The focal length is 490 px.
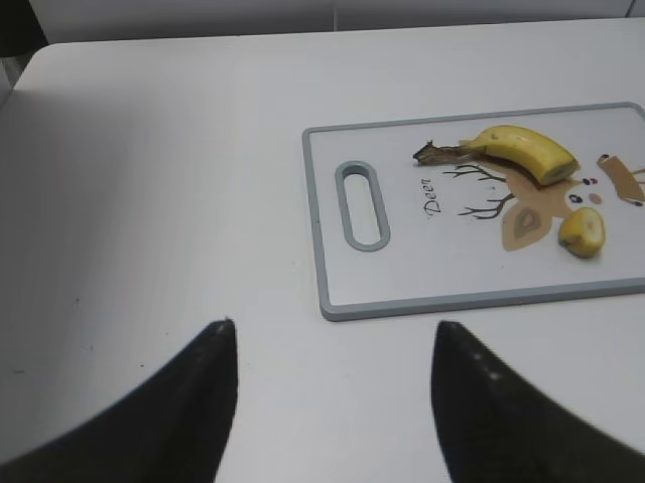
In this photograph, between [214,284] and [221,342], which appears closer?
[221,342]

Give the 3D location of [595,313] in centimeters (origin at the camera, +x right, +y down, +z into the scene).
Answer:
(20.6, 6.7, 38.2)

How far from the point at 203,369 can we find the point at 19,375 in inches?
13.31

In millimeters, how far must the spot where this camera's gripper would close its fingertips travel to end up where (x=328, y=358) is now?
249

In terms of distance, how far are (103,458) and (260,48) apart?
62.4cm

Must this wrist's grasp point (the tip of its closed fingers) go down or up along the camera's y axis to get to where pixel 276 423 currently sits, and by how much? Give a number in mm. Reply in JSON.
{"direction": "down", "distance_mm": 100}

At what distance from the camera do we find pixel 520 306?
387mm

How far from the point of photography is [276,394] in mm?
345

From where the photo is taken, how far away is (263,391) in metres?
0.35

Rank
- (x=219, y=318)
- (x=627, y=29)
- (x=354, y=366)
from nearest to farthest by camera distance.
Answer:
(x=354, y=366)
(x=219, y=318)
(x=627, y=29)

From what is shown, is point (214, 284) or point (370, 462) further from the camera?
point (214, 284)

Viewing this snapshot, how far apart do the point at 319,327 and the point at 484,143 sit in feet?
0.80

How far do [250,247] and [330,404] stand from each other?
15.2 cm

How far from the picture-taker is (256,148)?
0.51m

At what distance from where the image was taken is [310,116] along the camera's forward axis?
0.54 metres

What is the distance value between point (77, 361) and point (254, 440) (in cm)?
14.5

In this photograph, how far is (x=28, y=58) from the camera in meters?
0.68

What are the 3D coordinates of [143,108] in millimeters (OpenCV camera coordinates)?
(-203, -131, 555)

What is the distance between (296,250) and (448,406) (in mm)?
324

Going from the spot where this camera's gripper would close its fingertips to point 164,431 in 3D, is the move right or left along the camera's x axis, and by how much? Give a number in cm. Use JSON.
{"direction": "left", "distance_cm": 2.6}

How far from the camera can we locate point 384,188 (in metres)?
0.46

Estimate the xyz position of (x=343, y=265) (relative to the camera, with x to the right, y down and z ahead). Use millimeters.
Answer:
(15, 33, 409)

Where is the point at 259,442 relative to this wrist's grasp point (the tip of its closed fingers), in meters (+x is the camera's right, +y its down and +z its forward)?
(-0.045, 0.109, 0.204)

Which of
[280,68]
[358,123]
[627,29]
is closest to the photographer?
[358,123]

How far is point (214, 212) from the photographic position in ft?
1.49

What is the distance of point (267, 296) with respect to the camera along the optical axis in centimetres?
39.6
